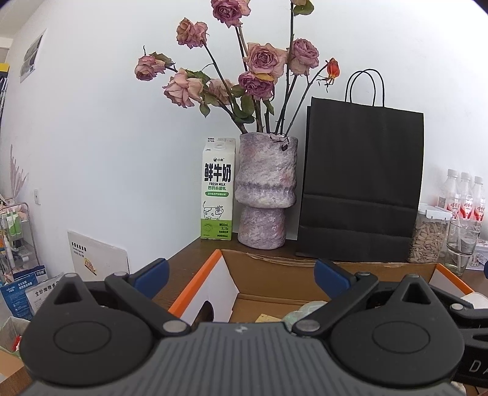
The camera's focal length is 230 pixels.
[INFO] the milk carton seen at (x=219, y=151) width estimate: 70 millimetres
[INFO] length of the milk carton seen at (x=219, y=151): 231 millimetres
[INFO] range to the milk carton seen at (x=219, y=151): 485 millimetres
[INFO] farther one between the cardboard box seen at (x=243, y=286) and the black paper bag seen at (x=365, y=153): the black paper bag
